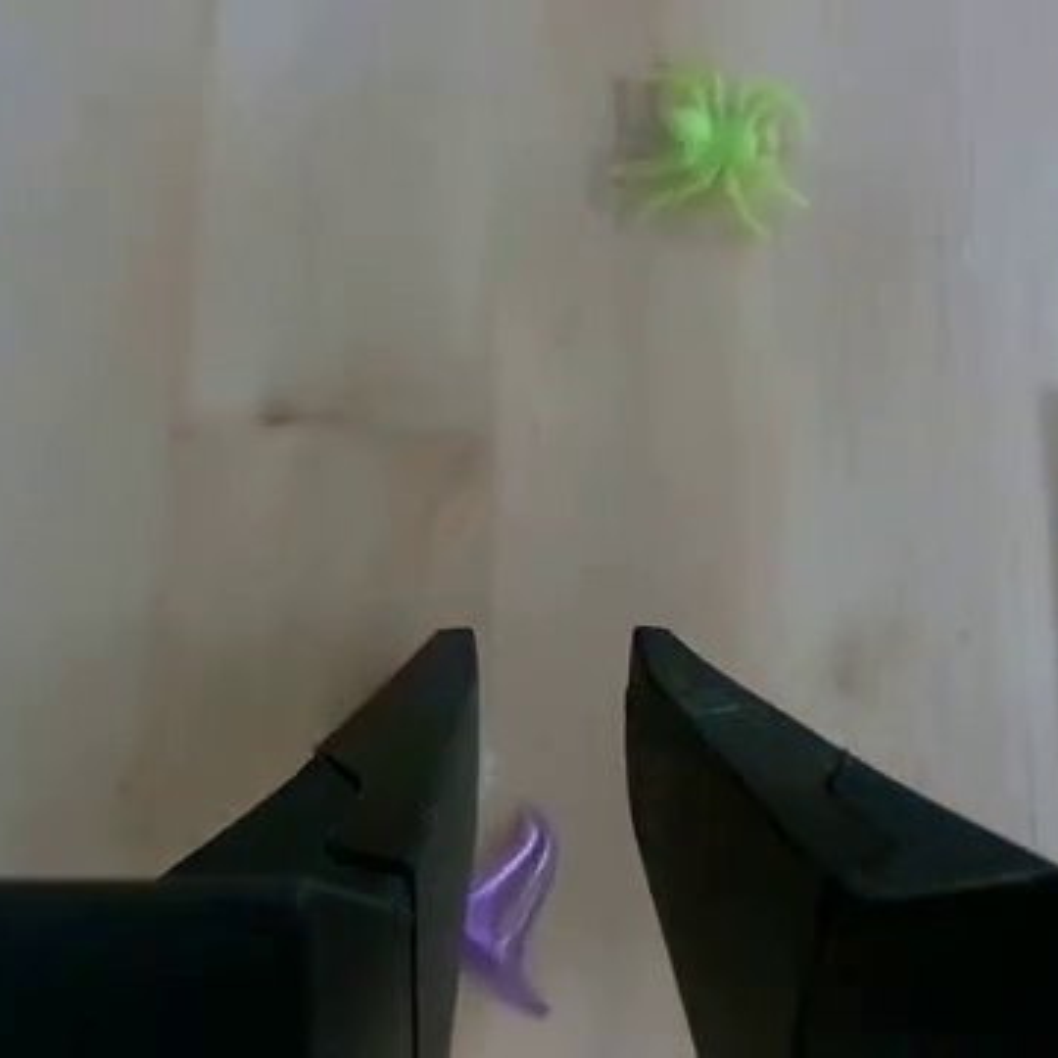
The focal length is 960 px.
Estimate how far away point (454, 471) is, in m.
0.135
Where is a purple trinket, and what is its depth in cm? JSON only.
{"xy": [506, 891], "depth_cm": 12.7}
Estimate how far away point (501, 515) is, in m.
0.135
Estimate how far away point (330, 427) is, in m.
0.134
